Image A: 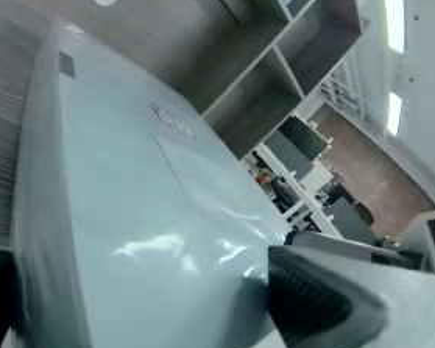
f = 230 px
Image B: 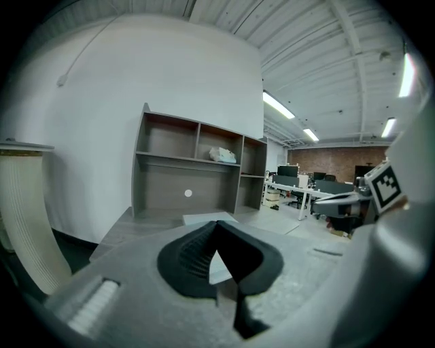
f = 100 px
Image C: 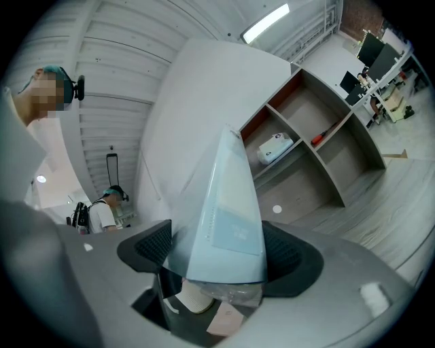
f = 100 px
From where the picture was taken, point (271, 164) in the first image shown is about 9.2 ft away.
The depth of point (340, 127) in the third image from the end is 17.1 ft.
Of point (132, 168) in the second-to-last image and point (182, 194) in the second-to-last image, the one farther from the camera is point (182, 194) in the second-to-last image.
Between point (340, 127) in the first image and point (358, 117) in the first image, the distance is 1.4 ft.
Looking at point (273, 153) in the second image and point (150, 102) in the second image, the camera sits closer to point (150, 102) in the second image.
